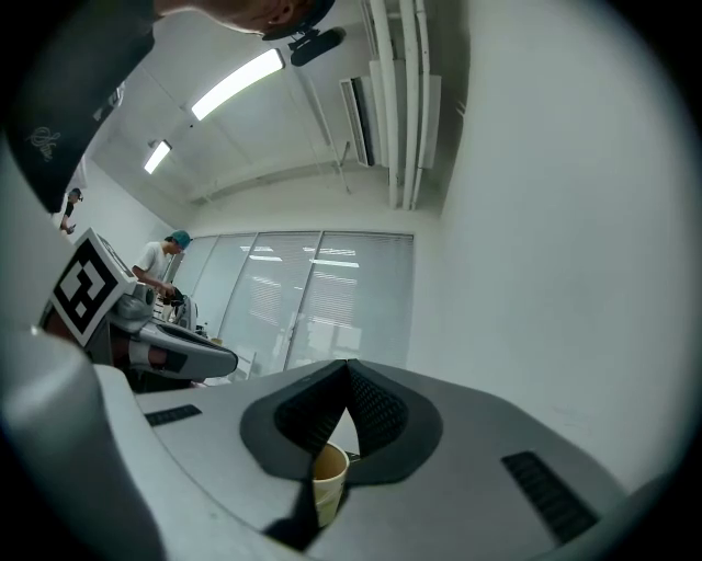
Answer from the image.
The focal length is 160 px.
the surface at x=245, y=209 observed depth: 2.6 metres.
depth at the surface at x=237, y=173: 2.4 metres.
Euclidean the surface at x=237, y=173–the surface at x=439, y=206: 3.4 metres.
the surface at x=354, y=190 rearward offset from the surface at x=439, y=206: 0.4 metres.
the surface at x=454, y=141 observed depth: 1.1 metres.
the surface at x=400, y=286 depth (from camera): 1.5 metres.
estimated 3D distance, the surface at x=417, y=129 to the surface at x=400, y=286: 1.4 metres.
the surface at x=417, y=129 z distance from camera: 1.0 metres.
